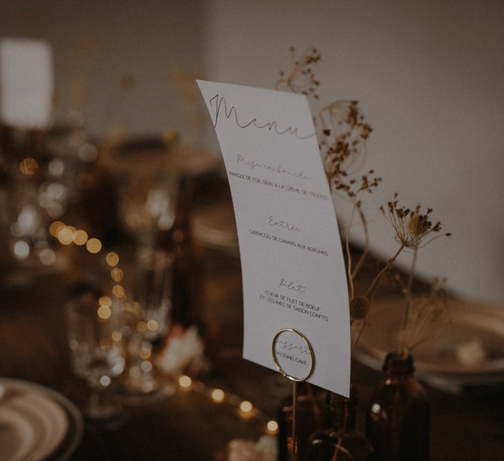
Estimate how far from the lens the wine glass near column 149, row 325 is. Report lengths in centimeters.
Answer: Roughly 108.6 cm.
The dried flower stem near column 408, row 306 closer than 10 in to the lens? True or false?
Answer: False.
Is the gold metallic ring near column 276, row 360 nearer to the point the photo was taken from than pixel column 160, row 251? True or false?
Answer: True.
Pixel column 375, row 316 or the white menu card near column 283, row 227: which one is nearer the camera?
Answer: The white menu card near column 283, row 227.
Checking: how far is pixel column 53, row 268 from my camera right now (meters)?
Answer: Roughly 1.422 m.
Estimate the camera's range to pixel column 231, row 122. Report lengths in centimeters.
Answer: Roughly 67.0 cm.
